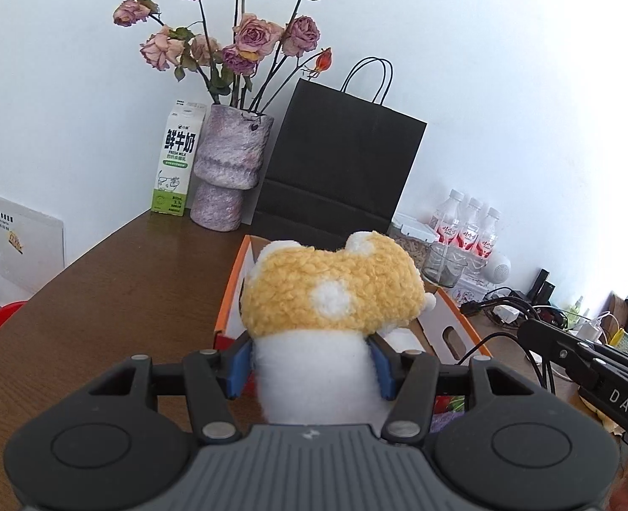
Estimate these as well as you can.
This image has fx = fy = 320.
**How far from the camera would you say the milk carton at (175, 163) is?
A. 910 mm
B. 563 mm
C. 2378 mm
D. 1471 mm**
B

**Give me the depth of the black paper bag at (344, 163).
A. 345 mm
B. 562 mm**
B

**please estimate depth for the open cardboard box at (230, 298)
A. 203 mm
B. 429 mm
C. 139 mm
D. 295 mm**
D

**How far is the point at (267, 376) from where the picture was taken?
A. 118 mm
B. 66 mm**
A

